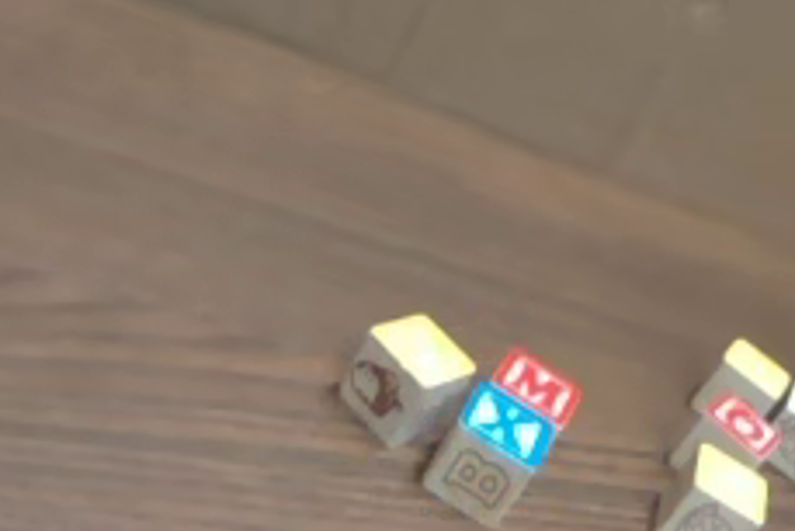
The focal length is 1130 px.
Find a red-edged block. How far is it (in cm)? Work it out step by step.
Location: (529, 380)
Opposite edges: (503, 360), (574, 410)
Span in the image = √((574 - 503)² + (410 - 360)²) = 87 px
Actual span ≈ 3.1 cm
Distance from the camera = focal length · actual span / span in the image = 1130 · 3.1 / 87 = 40.3 cm
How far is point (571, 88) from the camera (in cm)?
65.9
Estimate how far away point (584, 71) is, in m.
0.655
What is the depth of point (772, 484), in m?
0.497
